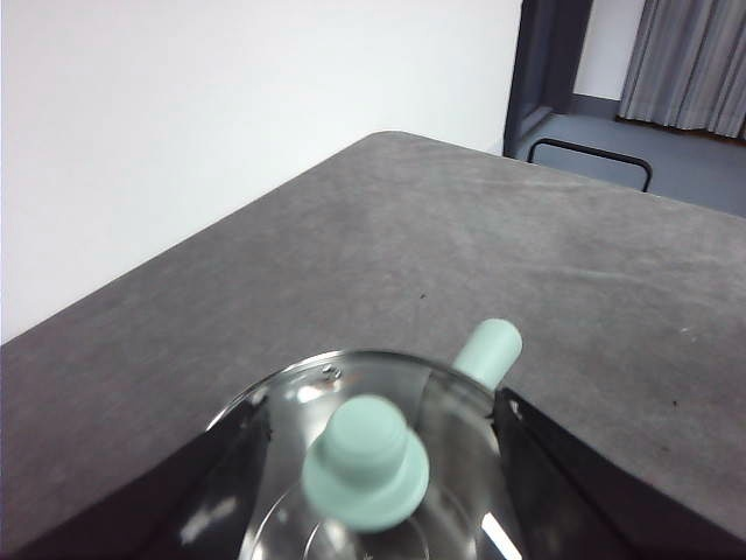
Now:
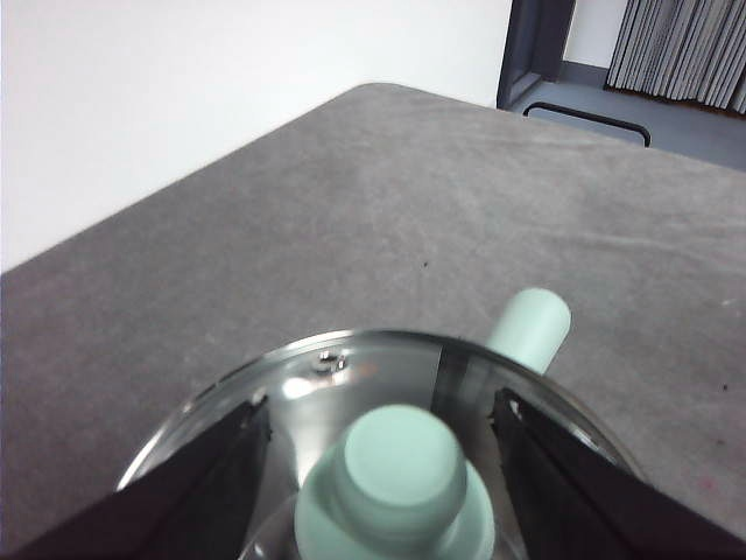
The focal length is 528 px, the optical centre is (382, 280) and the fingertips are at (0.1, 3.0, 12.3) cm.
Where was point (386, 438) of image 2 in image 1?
[357, 415]
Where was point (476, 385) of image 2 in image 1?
[445, 395]
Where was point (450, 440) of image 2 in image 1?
[398, 416]
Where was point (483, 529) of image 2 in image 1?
[421, 473]
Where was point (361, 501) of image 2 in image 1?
[340, 451]
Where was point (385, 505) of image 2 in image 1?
[354, 453]
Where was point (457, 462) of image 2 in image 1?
[401, 429]
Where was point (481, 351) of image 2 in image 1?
[441, 368]
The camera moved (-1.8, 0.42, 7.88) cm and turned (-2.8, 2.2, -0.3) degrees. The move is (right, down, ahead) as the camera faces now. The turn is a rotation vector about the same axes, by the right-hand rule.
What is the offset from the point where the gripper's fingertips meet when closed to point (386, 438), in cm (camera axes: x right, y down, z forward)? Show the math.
Match in image 1: (357, 415)
Lens distortion: small
With the camera's turn undone = (357, 415) rotated by (2.8, -2.2, 0.3) degrees = (336, 388)
Parallax in x = 336 - 386 = -50 px
Pixels from centre = 336 - 382 = -46 px
Depth = (focal length · move right - pixels from centre · move ahead) / parallax = (528 · (-1.8) - (-46) · 7.88) / (-50) = (-950.4 - (-362.48)) / (-50) = -587.92 / (-50) = 11.8 cm
Right of the camera = (x - centre x) · depth / focal length = (386 - 382) · 11.8 / 528 = 0.1 cm
Down from the camera = (y - centre y) · depth / focal length = (438 - 280) · 11.8 / 528 = 3.5 cm
From the fingertips = (right, down, depth) - fingertips = (0.1, 3.5, 11.8) - (0.1, 3.0, 12.3) = (0.0, 0.5, -0.5) cm
Would the fingertips close on that exact spot? yes
